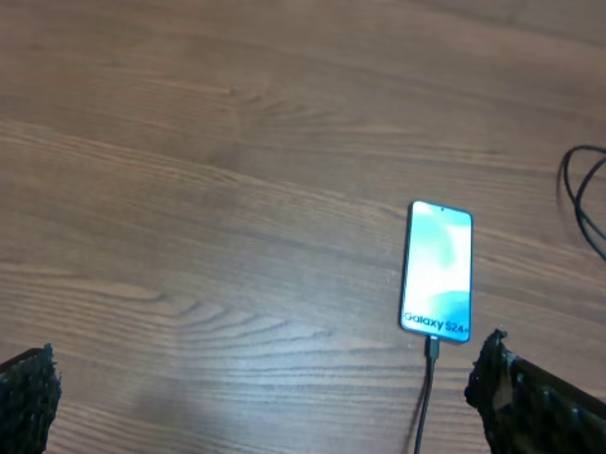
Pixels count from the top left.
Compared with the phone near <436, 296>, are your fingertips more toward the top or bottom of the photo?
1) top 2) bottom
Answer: 2
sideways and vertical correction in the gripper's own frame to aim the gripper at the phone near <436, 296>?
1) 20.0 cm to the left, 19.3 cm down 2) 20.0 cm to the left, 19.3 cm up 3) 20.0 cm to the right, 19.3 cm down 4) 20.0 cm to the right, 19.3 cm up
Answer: 3
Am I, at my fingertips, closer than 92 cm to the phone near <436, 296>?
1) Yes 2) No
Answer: 1
